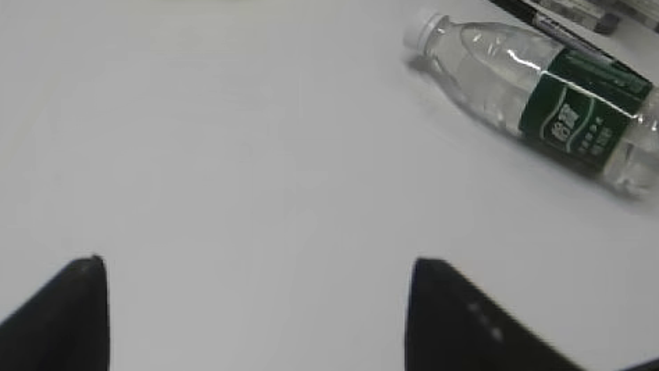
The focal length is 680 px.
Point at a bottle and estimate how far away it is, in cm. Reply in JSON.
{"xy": [580, 106], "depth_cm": 40.0}
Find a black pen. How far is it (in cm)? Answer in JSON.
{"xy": [519, 9], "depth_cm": 52.1}
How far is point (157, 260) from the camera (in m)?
0.401
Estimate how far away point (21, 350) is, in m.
0.086
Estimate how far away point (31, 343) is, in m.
0.088
